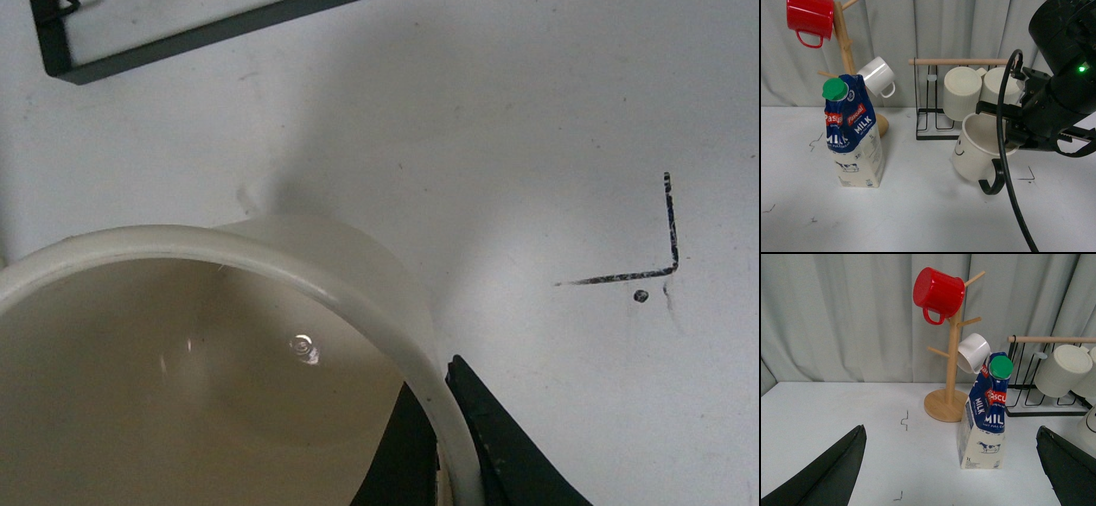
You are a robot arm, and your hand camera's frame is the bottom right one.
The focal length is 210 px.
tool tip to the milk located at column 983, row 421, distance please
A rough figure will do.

217 millimeters

